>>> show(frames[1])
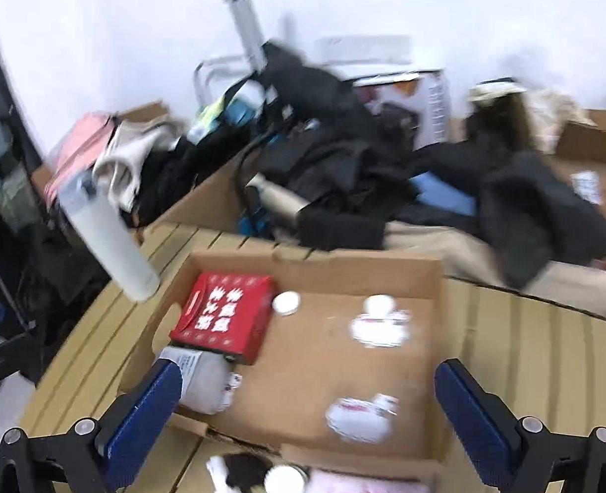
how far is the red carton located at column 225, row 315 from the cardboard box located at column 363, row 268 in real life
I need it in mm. Approx. 167mm
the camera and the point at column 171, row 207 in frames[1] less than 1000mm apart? Yes
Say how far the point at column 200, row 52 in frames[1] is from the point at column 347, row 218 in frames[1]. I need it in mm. Approx. 852mm
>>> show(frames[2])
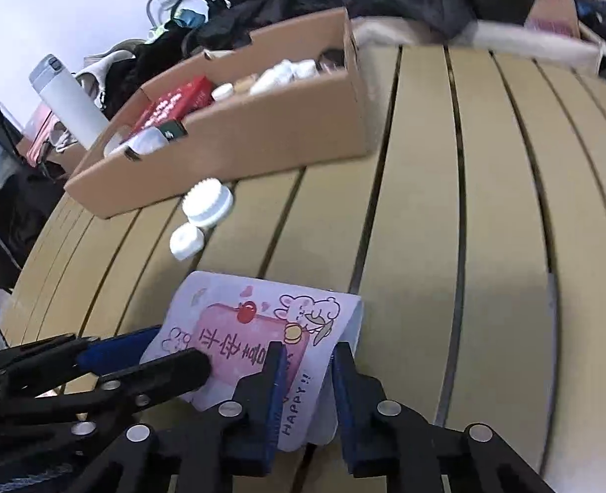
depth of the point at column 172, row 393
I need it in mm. Approx. 109mm
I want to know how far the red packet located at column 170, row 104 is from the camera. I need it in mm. Approx. 340mm
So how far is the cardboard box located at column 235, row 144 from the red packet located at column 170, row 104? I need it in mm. Approx. 210mm
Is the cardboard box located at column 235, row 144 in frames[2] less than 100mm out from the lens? No
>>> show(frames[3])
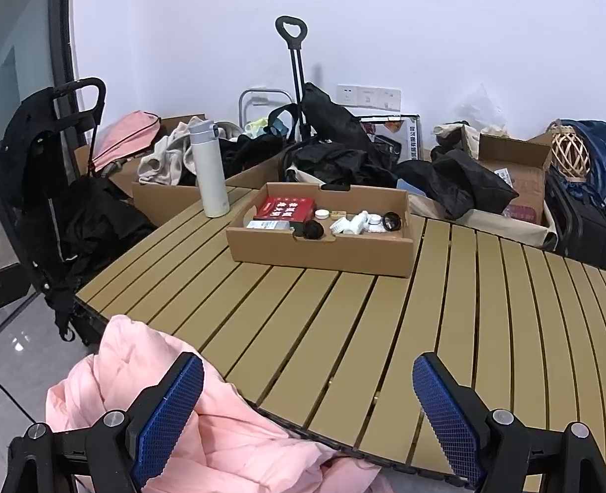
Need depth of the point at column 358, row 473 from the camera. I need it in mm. Approx. 275mm
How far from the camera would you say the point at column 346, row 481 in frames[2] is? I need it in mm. Approx. 109mm
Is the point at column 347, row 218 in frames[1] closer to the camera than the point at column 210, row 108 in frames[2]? No
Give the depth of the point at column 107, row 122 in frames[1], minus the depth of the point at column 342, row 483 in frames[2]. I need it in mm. 900mm
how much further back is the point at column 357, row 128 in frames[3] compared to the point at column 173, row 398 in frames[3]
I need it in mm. Approx. 884mm
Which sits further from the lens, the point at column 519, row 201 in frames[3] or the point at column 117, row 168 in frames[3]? The point at column 117, row 168 in frames[3]
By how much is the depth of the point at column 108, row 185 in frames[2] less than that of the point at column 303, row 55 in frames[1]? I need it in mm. 506mm
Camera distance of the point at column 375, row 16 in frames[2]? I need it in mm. Approx. 352mm
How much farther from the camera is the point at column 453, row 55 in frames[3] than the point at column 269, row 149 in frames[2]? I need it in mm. 621mm
